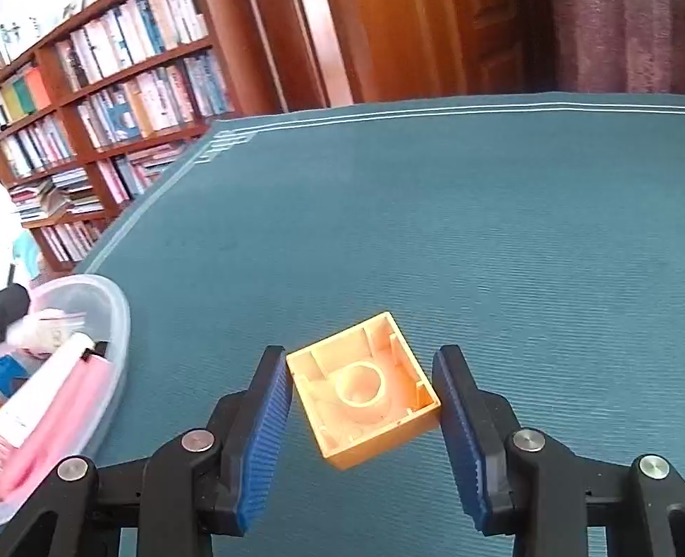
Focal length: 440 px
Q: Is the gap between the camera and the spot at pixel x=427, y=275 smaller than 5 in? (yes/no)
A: no
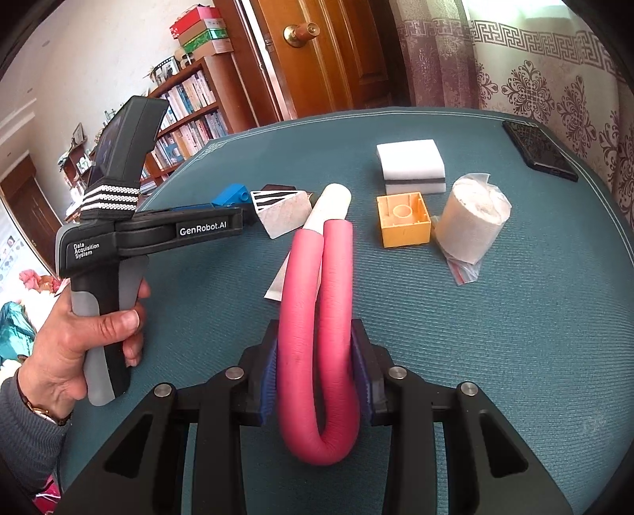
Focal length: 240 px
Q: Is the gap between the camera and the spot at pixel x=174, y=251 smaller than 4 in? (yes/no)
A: no
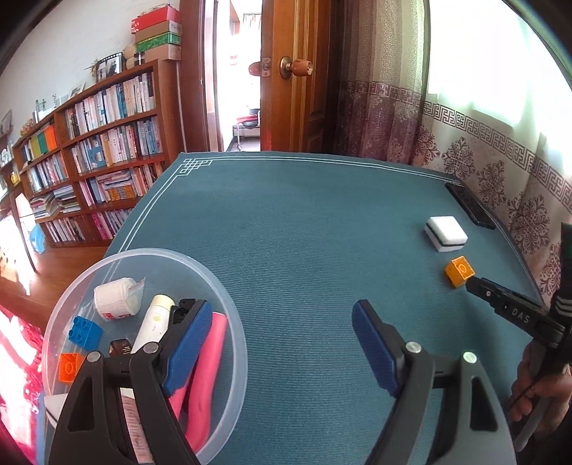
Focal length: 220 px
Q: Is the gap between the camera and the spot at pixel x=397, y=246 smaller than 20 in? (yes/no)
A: yes
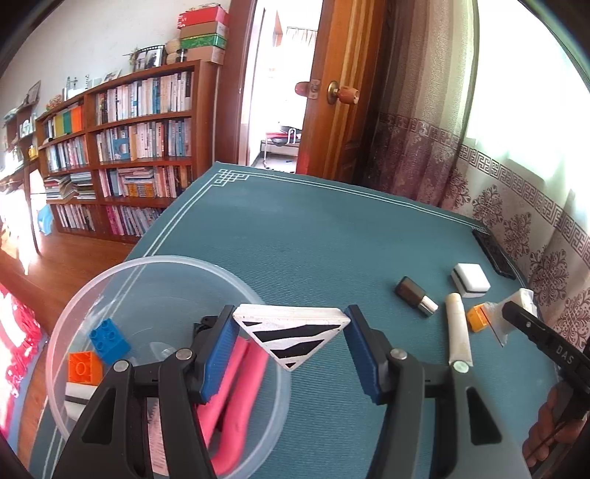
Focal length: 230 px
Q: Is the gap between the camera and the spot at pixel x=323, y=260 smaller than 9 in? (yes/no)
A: no
